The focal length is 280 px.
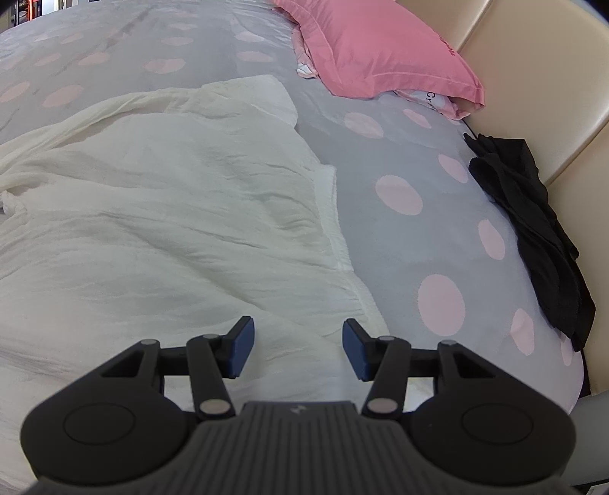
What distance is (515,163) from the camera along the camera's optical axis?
469 millimetres

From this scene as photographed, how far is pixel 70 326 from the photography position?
0.16 m

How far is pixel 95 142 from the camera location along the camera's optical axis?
25.3 centimetres

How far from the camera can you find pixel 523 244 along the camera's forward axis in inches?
15.68

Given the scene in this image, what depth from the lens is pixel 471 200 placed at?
1.381 feet

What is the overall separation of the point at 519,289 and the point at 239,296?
418 mm

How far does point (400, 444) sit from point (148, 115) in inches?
15.78

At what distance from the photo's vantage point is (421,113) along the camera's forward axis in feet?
1.83

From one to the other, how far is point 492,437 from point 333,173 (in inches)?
12.82

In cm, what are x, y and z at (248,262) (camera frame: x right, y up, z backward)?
(-4.5, -0.4, -24.2)

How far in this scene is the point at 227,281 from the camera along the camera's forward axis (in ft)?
0.75

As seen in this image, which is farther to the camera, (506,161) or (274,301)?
(506,161)

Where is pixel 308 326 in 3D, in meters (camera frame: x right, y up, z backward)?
(0.006, -0.056, -0.228)

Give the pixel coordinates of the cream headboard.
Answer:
(533, 76)

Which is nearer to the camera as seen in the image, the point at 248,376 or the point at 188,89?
the point at 248,376

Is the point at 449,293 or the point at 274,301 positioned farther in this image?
the point at 449,293

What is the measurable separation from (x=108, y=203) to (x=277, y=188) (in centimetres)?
17.5

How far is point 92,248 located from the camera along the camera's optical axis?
7.83 inches

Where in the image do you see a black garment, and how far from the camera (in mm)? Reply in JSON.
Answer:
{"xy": [540, 229], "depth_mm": 385}
